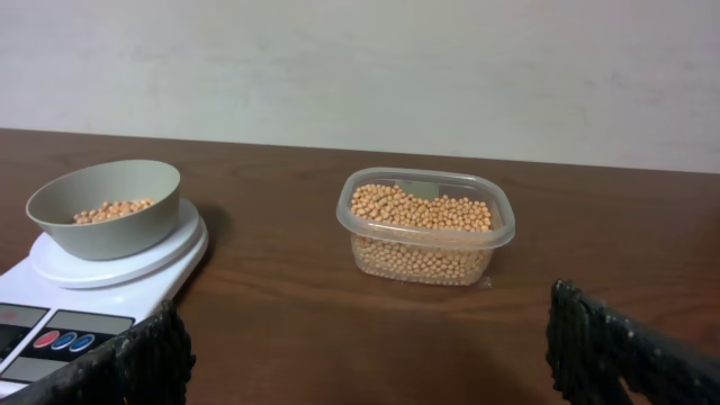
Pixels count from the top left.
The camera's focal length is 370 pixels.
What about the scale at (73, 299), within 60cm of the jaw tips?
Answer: yes
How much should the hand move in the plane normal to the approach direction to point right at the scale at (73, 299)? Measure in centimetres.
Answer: 23.4 to the left, 12.6 down
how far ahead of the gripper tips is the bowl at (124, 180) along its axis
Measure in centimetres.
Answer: 28.0
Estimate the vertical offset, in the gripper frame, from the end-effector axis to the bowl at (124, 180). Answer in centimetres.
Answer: 6.7 down
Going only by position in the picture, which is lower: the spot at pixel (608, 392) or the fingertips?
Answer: the spot at pixel (608, 392)
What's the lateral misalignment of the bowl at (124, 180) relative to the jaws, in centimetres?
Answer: 24.5 to the left
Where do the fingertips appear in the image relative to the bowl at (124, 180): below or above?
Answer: below
